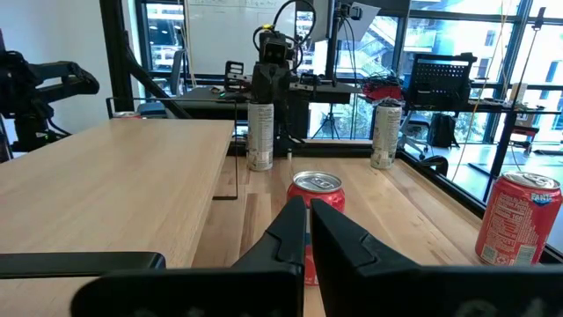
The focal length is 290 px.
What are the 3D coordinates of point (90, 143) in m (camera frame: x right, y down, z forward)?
(-0.221, -0.018, 0.317)

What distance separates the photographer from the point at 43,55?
2.202 meters

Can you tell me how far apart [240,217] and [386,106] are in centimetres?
43.0

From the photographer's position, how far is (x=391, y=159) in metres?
0.704

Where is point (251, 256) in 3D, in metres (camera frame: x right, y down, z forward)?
(-0.008, 0.021, 0.062)

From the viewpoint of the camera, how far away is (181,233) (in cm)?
16.3

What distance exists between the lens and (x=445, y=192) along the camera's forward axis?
59.1 centimetres

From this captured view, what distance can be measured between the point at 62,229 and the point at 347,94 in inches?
43.58

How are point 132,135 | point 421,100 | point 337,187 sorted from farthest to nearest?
point 421,100 > point 132,135 > point 337,187

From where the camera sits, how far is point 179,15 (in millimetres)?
3027

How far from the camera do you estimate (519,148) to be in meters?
3.502

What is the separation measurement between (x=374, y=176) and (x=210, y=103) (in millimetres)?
731

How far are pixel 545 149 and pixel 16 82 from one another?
536.7cm

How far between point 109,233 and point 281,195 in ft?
1.314

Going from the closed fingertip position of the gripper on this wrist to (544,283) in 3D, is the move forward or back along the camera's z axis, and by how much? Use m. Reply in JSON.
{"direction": "back", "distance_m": 0.073}

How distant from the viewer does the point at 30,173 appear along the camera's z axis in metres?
0.235

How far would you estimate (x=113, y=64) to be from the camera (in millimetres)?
661

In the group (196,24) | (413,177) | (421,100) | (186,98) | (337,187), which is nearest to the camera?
(337,187)

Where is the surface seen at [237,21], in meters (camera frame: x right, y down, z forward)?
(-0.482, -1.333, 2.756)

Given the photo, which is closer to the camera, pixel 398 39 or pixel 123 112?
pixel 123 112

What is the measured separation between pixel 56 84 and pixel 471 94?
119.02 inches

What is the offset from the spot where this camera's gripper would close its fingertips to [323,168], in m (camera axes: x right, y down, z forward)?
(0.078, 0.005, 0.584)

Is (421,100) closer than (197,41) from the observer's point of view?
Yes

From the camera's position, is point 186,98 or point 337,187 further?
point 186,98

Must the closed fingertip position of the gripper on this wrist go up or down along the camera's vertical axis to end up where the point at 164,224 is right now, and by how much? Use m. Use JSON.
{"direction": "down", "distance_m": 0.021}

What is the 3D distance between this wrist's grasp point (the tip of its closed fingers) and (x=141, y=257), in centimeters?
9.0

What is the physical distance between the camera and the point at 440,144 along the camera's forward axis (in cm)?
359.0
